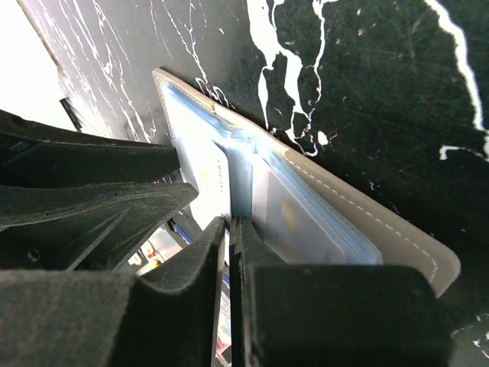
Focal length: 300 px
Tell me the sideways distance I'd have to cover to line up with the beige cover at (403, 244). [cm]
Answer: right 5.1
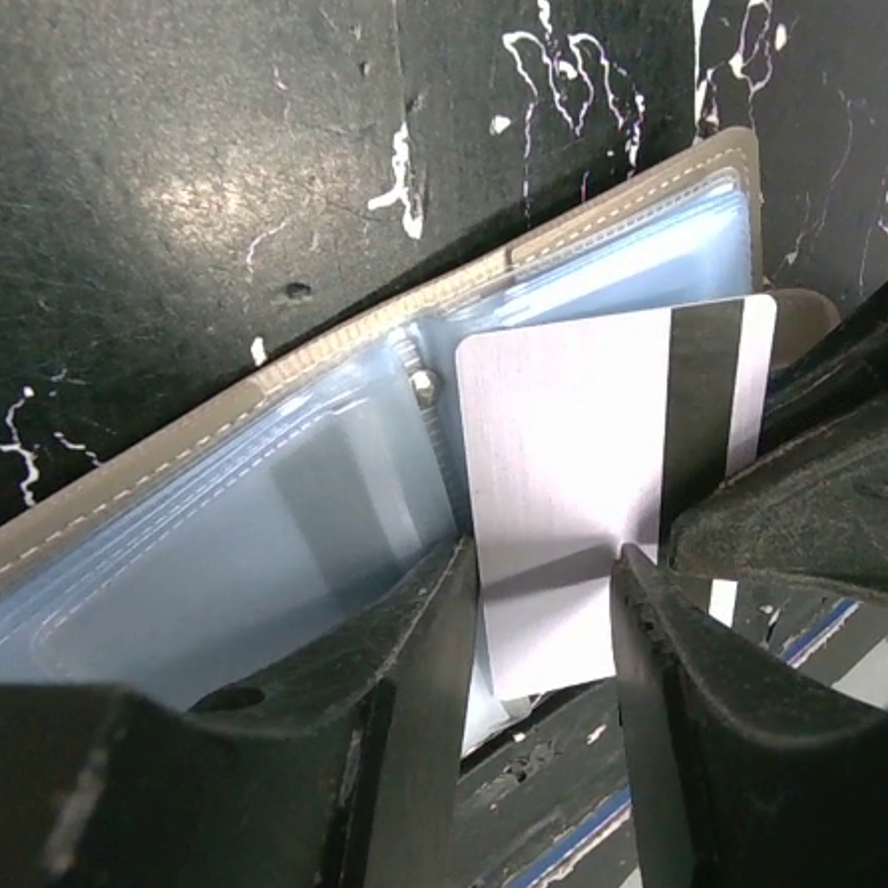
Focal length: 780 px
Tell me the sideways distance I'd have to cover to line up with the card holder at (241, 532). [cm]
Answer: left 4.3
